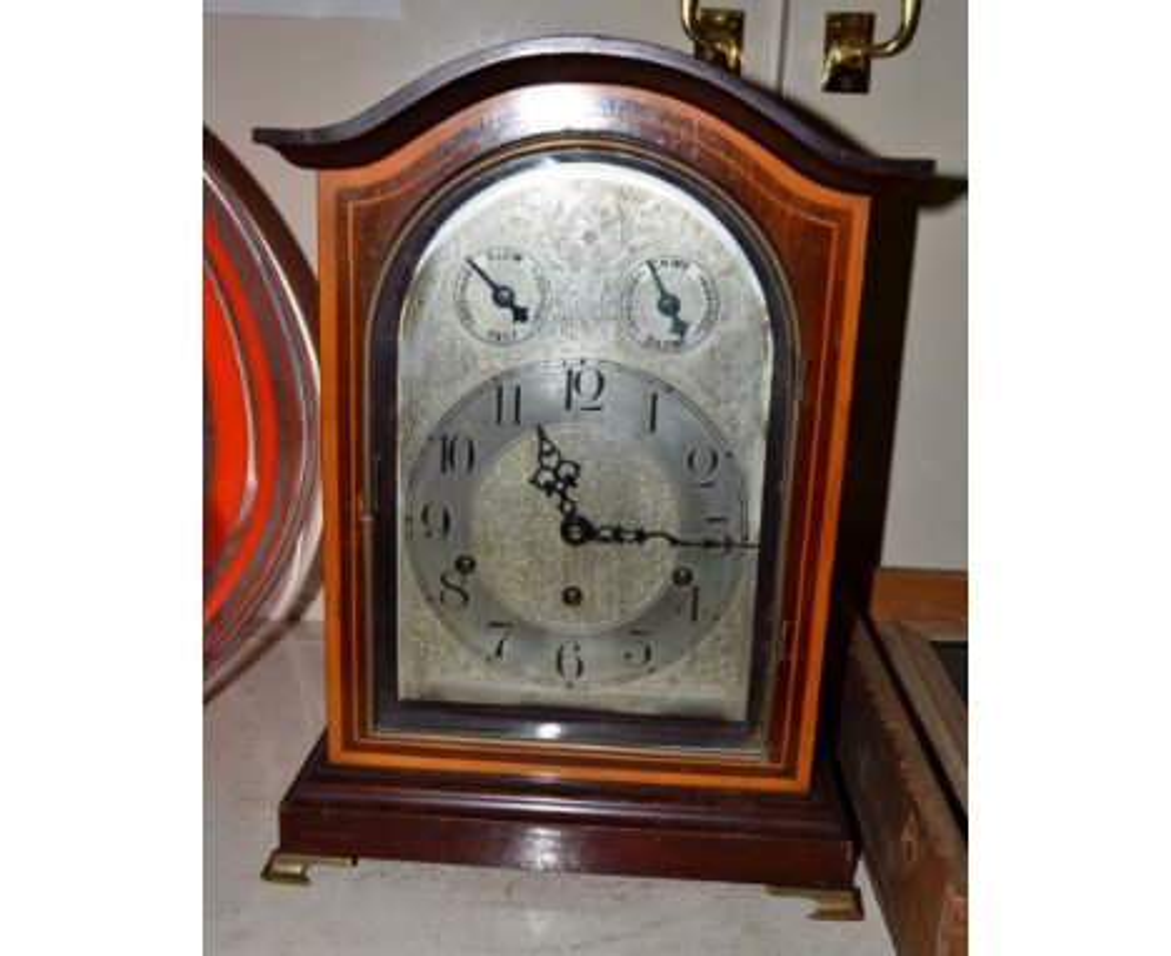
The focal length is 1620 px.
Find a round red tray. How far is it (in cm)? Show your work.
Position in the image: (253, 411)
Endpoints: (208, 131), (253, 636)
Span in the image = √((253 - 208)² + (636 - 131)²) = 507 px
True span ≈ 27.1 cm
Distance = focal length × true span / span in the image = 1620 × 27.1 / 507 = 86.6 cm
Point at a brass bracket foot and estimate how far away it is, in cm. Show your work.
Position in the image: (299, 867)
Endpoints: (261, 874), (356, 859)
Span in the image = √((356 - 261)² + (874 - 859)²) = 96 px
True span ≈ 4.4 cm
Distance = focal length × true span / span in the image = 1620 × 4.4 / 96 = 74.3 cm
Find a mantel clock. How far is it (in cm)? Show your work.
Position in the image: (579, 466)
Endpoints: (571, 864), (594, 38)
Span in the image = √((594 - 571)² + (864 - 38)²) = 826 px
True span ≈ 36.9 cm
Distance = focal length × true span / span in the image = 1620 × 36.9 / 826 = 72.4 cm
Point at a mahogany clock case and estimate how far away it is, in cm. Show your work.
Position in the image: (819, 294)
Endpoints: (586, 38), (594, 782)
Span in the image = √((594 - 586)² + (782 - 38)²) = 744 px
True span ≈ 31.7 cm
Distance = focal length × true span / span in the image = 1620 × 31.7 / 744 = 69.0 cm
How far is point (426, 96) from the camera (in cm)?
66.2
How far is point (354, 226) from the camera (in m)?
0.696
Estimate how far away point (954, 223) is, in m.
0.924
